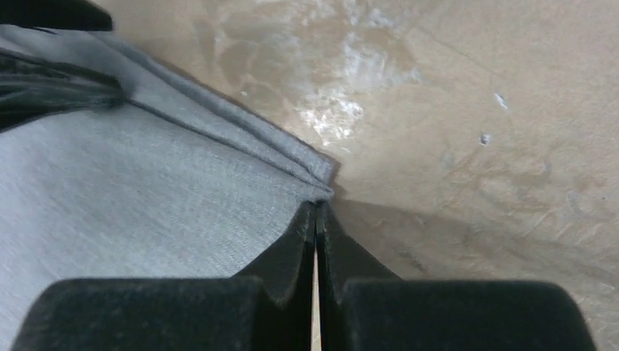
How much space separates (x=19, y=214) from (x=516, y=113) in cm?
26.6

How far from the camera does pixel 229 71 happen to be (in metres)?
0.164

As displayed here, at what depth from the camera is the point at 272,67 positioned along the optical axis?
0.511ft

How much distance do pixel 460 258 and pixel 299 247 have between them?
6.8cm

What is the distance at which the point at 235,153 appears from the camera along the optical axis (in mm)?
167

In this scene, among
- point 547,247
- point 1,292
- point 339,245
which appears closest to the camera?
point 339,245

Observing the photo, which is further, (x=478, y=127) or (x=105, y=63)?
(x=105, y=63)

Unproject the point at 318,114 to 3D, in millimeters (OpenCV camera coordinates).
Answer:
(4, -24, 150)

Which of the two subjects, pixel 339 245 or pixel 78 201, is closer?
pixel 339 245

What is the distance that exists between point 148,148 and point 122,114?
0.021 meters

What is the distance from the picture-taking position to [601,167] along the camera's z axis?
4.52 inches

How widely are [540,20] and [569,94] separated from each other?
25 millimetres

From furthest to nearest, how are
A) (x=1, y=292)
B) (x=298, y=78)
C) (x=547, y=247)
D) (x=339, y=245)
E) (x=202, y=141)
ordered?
(x=1, y=292) > (x=202, y=141) > (x=298, y=78) > (x=547, y=247) > (x=339, y=245)

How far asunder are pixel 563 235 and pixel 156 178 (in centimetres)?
17.0

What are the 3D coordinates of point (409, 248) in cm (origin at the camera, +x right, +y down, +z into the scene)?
(3.7, 2.7, 14.2)

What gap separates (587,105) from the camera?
11.4 cm

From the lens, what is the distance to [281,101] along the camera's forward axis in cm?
15.6

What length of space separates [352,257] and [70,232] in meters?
0.190

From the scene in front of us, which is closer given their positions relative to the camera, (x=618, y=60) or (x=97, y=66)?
(x=618, y=60)

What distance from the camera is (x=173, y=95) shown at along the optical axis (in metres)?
0.176

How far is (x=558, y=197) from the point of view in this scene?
0.120 meters

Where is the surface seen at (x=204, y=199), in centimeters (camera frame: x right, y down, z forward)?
(-4.8, 1.1, 17.8)

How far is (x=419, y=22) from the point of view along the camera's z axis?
13.1 centimetres
